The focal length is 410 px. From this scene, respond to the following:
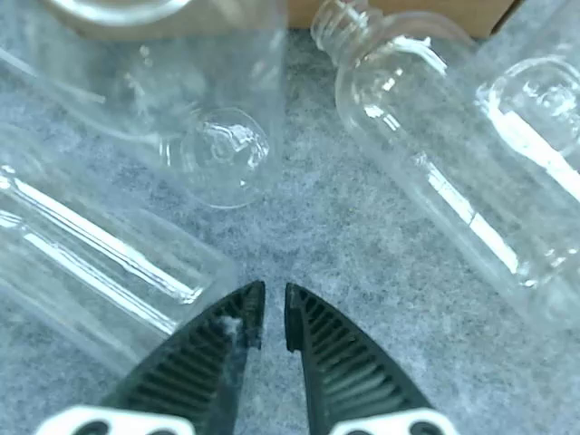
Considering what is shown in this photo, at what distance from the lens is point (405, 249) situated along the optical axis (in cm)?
13.7

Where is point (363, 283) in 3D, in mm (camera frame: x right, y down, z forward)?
(21, 22, 136)

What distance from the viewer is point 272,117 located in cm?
14.5

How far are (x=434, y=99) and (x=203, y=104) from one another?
82 millimetres

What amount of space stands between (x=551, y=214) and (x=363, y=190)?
6.3cm

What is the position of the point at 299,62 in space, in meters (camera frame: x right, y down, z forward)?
(0.000, -0.056, 0.148)

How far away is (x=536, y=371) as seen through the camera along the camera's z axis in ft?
0.429

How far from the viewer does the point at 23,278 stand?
0.139m

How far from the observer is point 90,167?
0.144 metres

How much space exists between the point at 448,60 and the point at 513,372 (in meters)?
0.108

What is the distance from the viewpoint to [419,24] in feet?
0.483

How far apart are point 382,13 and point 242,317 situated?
0.113m

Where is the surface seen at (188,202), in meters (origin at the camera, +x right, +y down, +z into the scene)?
(-0.039, -0.005, 0.141)

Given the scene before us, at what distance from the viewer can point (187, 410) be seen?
81 mm

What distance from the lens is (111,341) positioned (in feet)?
0.443

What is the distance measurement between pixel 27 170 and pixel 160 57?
0.062 m

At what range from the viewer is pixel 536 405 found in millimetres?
129
